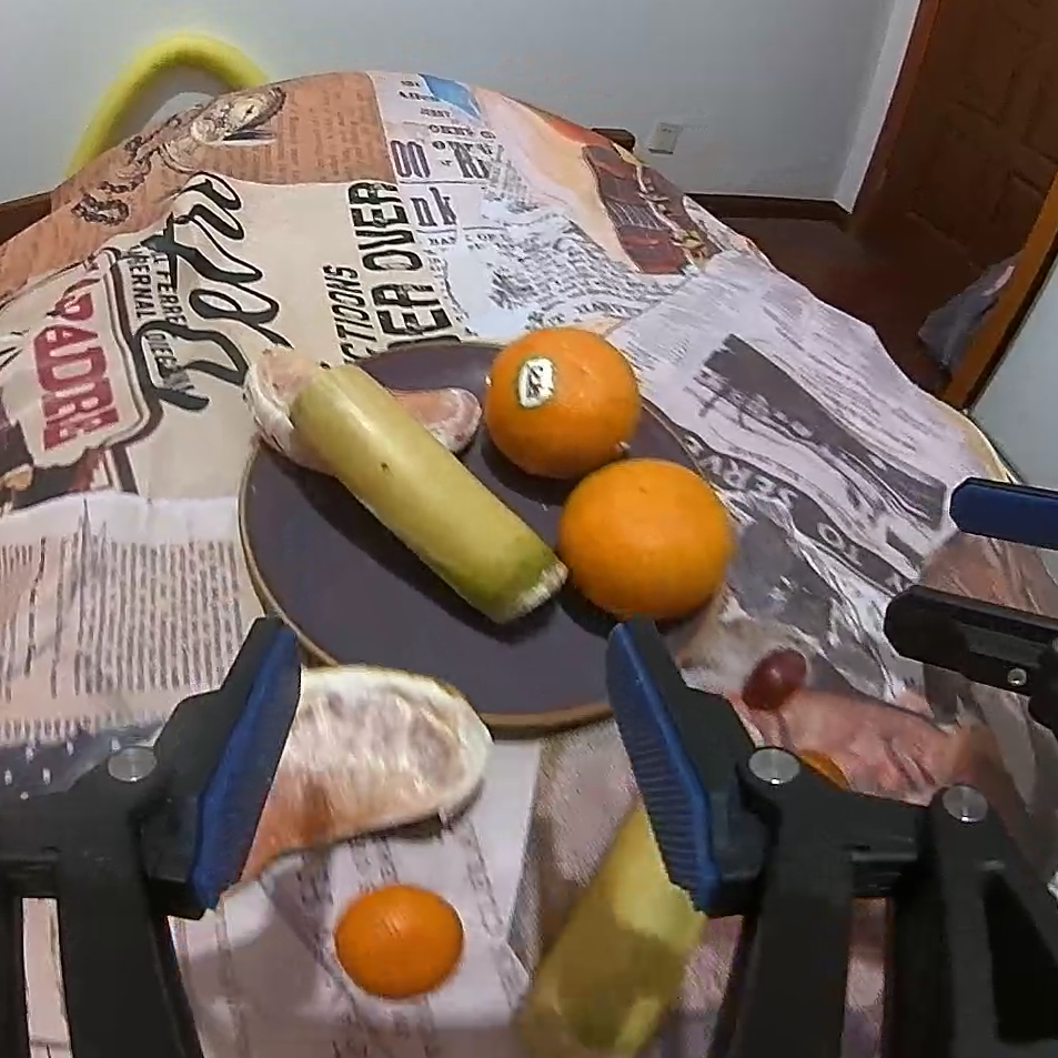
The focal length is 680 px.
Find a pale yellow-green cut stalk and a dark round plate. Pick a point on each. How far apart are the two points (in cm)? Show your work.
Pale yellow-green cut stalk: at (423, 500), depth ~ 23.4 cm
Dark round plate: at (345, 622), depth ~ 22.7 cm
Gap across the image ~ 4.9 cm
Depth gap = 23.4 - 22.7 = 0.7 cm
Straight-line distance = sqrt(gap across the image**2 + depth gap**2) = sqrt(4.9**2 + 0.7**2) = 4.9 cm
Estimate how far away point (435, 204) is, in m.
0.52
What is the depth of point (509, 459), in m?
0.29
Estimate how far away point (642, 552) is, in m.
0.22
